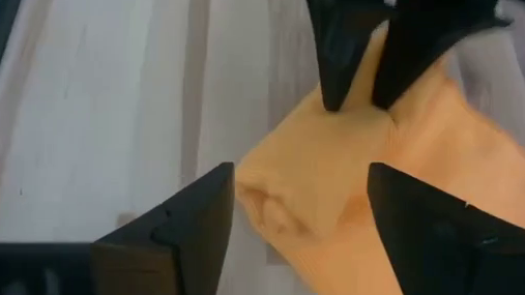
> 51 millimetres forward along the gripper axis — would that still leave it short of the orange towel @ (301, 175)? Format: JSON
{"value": true}
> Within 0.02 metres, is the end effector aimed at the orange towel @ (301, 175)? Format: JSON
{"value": false}
